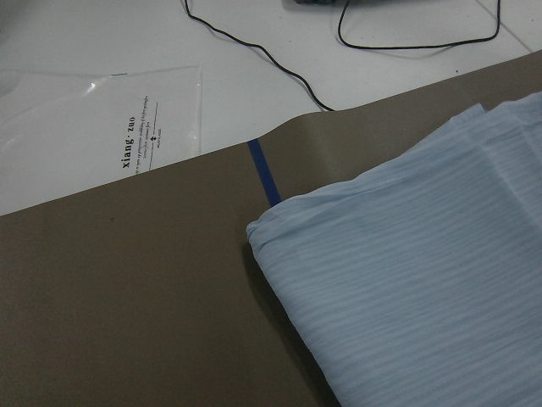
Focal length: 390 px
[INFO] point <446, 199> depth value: 300 millimeters
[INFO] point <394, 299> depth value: 264 millimeters
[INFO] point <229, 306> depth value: 284 millimeters
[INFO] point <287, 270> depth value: 274 millimeters
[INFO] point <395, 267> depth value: 277 millimeters
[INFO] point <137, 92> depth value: 560 millimeters
